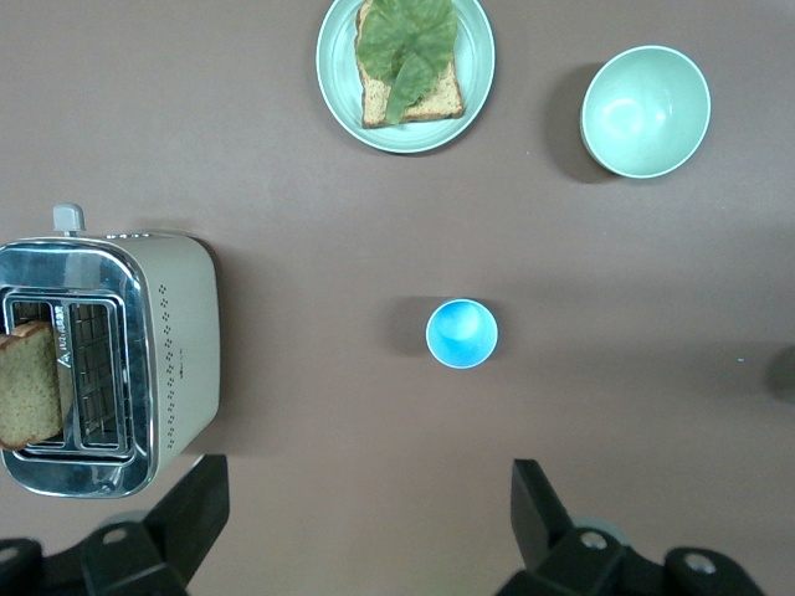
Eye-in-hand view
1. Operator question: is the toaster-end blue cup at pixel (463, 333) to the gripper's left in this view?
No
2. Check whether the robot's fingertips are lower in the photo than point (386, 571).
No.
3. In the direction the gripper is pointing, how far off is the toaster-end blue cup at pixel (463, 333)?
About 43 centimetres.
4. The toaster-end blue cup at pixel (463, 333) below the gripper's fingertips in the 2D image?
No.
